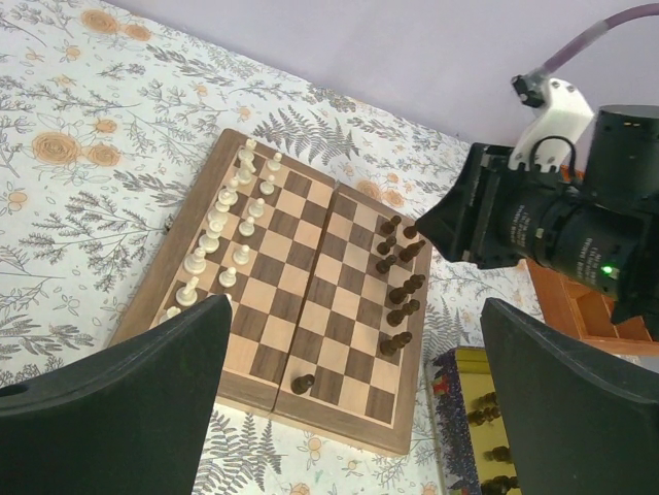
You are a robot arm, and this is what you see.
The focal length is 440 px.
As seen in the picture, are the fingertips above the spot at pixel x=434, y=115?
No
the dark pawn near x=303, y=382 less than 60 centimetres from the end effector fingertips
Yes
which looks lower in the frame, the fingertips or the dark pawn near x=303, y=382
The dark pawn near x=303, y=382
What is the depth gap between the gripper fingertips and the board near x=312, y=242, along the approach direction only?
Approximately 243 millimetres
